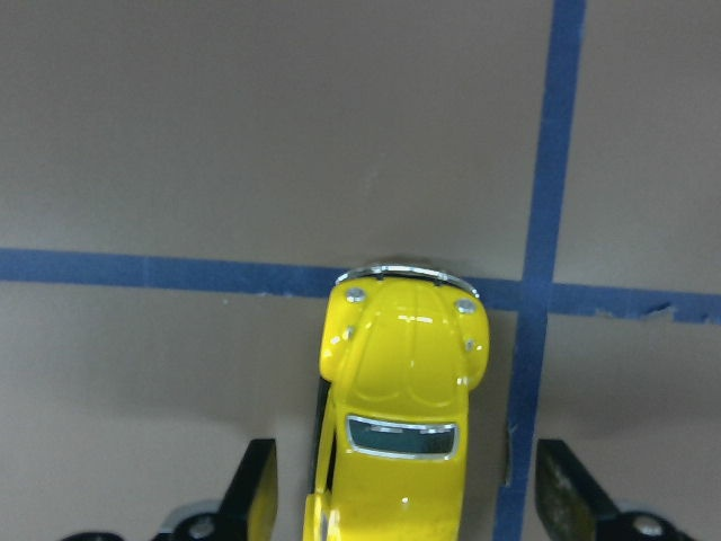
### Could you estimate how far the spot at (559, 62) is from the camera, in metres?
0.158

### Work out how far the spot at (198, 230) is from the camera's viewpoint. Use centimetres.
15.8

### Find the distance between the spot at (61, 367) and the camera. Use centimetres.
16.1

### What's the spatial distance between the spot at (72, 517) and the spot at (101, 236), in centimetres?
9.3

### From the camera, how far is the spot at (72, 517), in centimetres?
16.8

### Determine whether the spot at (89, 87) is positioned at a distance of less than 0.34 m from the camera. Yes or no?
Yes

